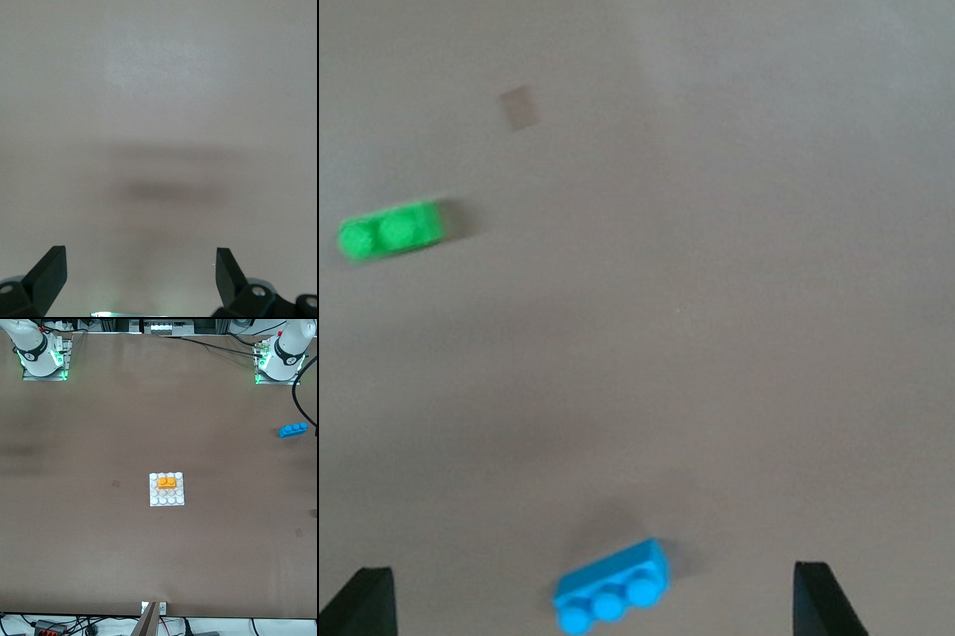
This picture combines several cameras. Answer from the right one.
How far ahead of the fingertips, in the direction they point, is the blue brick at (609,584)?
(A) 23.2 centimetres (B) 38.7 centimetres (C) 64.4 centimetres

B

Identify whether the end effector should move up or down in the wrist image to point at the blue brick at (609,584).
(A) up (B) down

B

